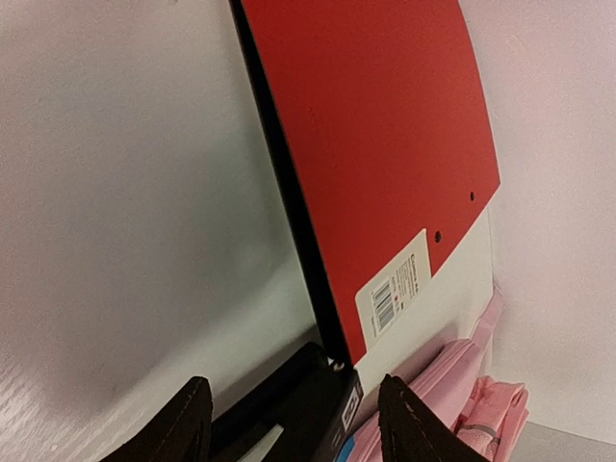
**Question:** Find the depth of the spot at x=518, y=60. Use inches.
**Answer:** about 11.2 in

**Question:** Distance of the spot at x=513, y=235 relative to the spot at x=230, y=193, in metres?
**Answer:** about 0.466 m

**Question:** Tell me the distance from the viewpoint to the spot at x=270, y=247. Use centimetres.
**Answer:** about 14.8 cm

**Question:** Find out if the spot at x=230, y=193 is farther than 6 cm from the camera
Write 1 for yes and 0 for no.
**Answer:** 1

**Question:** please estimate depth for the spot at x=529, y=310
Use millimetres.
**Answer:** about 485 mm

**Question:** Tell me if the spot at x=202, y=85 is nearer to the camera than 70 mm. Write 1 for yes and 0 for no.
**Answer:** 0

